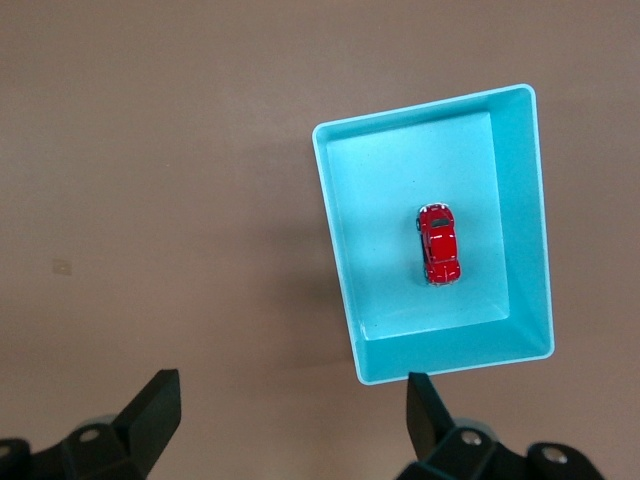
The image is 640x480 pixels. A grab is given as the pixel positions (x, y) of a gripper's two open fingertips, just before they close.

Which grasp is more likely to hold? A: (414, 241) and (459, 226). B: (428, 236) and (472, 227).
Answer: A

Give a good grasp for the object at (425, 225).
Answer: [[414, 248], [458, 241]]

